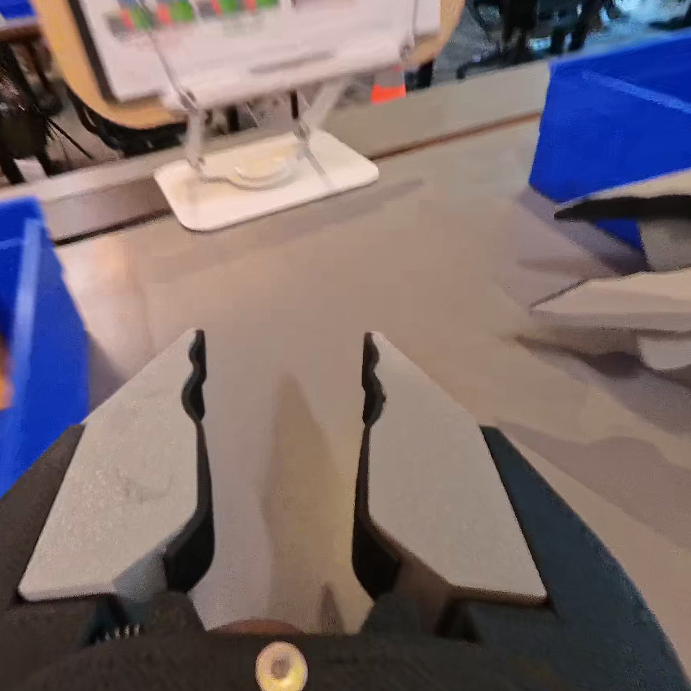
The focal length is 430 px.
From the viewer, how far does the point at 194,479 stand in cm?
7.4

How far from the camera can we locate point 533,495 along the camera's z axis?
0.264ft

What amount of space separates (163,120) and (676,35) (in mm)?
456

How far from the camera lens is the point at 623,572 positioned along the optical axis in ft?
0.23

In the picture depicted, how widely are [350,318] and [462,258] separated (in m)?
0.12

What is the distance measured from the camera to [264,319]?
1.079 ft

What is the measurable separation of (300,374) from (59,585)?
237 mm

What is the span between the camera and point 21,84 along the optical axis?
1.75 metres

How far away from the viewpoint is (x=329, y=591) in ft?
0.65

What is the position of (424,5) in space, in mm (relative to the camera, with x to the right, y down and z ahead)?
(58, -279, 388)

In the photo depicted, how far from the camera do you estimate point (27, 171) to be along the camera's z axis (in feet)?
7.00

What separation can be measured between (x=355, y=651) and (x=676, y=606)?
223 millimetres

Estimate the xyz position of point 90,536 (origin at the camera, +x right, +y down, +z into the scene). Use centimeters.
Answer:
(-4.1, 3.1, 6.2)

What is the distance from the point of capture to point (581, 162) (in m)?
0.41

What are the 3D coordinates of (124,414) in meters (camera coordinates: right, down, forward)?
(-0.049, 0.015, 0.087)

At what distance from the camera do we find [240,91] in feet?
1.08
